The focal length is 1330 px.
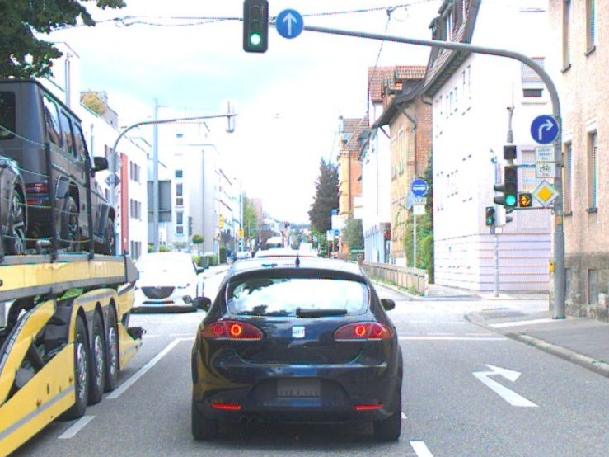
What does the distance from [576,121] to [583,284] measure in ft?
10.9

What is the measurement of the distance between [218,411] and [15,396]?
1.54 metres

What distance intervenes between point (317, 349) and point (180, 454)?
129cm

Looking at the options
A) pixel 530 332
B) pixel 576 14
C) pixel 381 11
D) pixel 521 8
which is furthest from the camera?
pixel 521 8

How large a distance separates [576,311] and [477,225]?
1527 cm

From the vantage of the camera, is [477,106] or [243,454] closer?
[243,454]

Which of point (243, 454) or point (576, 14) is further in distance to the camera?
point (576, 14)

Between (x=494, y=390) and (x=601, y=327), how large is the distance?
8.95m

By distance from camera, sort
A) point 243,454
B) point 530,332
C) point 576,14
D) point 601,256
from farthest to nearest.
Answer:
point 576,14 > point 601,256 > point 530,332 > point 243,454

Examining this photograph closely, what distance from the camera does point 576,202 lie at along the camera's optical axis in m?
28.0

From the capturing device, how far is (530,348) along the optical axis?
21148 mm

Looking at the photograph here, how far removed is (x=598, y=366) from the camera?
57.5 ft

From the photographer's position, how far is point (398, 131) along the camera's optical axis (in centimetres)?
7350

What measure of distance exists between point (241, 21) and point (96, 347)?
1463cm

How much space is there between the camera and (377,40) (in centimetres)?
2741

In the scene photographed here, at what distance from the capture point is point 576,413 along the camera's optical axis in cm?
1281

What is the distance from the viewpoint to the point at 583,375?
1682 cm

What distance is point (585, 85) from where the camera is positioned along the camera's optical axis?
27.2 metres

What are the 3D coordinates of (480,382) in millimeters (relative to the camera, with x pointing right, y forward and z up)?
(2104, 15803, -1745)

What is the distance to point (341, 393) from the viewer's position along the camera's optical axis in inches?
386

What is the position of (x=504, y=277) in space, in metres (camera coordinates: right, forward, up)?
(6.44, 42.61, -1.51)

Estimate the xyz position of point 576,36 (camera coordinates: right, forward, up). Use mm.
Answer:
(5738, 27926, 3849)

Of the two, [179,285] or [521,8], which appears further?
[521,8]
